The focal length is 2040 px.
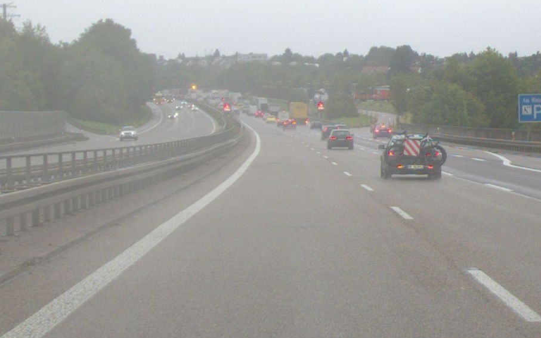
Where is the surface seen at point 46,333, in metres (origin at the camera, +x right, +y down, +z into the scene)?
(-1.67, 1.22, 15.30)

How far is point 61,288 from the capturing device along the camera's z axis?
1941 centimetres

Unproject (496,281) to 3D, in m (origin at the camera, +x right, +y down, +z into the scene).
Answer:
(2.28, 1.13, 20.57)

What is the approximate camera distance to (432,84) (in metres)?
63.3

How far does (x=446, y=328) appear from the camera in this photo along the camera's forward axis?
52.2ft

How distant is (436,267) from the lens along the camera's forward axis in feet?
73.8

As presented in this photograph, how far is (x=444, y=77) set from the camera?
6298 cm

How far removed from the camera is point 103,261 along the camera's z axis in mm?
23309

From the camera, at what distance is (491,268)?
74.7 feet

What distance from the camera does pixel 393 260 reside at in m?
23.7

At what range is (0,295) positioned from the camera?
1870 centimetres

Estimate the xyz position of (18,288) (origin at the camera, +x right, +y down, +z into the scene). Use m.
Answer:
(-2.37, 1.12, 19.25)

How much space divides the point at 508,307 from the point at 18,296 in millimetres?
4429
